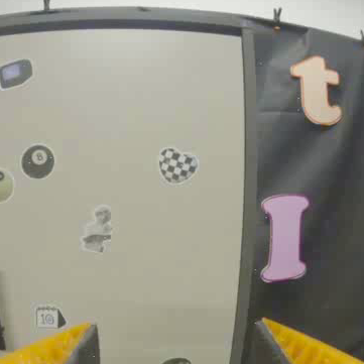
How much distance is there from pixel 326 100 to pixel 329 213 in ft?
1.297

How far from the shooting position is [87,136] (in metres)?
0.366

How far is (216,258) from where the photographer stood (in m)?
0.381

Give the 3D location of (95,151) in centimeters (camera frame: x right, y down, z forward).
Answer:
(-10.0, -4.1, 36.7)

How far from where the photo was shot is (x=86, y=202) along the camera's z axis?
366 mm

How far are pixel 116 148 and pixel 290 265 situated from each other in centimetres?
71.7

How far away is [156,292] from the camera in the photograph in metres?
0.374

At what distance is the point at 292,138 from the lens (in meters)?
0.889

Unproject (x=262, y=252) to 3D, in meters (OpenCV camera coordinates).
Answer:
(0.228, 0.224, 0.873)

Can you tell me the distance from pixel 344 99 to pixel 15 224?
0.972 m

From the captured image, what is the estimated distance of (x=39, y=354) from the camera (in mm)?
105

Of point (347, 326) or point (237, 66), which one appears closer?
point (237, 66)

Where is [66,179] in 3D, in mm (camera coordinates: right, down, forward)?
(-135, -5, 364)

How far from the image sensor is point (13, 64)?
0.355 metres

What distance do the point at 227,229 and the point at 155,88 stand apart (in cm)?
21.1

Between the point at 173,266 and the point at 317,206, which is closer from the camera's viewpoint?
the point at 173,266

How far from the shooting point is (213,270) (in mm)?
381

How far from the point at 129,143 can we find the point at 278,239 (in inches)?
25.50

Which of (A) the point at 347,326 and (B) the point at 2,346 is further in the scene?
(A) the point at 347,326

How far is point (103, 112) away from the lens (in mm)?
368

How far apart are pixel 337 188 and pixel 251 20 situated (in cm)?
65.5
